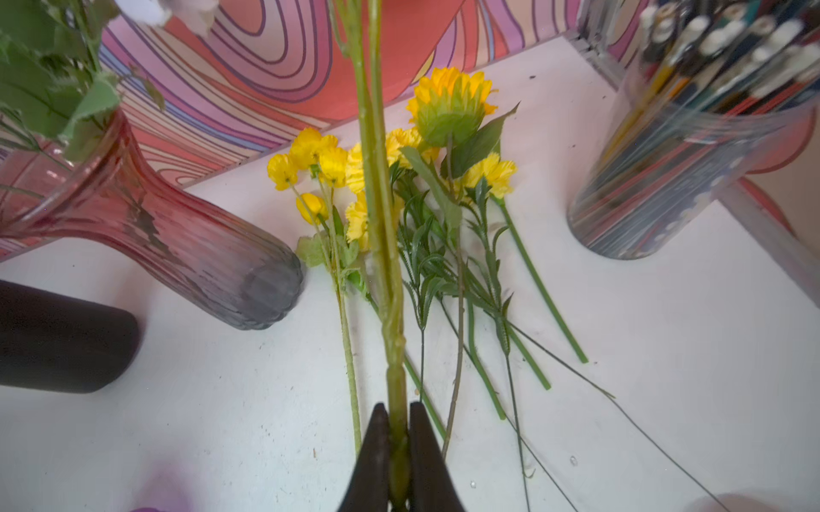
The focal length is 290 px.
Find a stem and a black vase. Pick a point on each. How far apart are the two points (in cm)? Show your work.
Stem: at (499, 201), depth: about 32.1 cm
Black vase: at (69, 342), depth: about 32.2 cm
Offset across the image: about 50.5 cm
Depth offset = 32.2 - 32.1 = 0.1 cm
Straight-line distance = sqrt(offset across the image^2 + depth offset^2) = sqrt(50.5^2 + 0.1^2) = 50.5 cm
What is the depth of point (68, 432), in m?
0.35
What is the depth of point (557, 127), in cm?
35.4
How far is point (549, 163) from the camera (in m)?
0.33
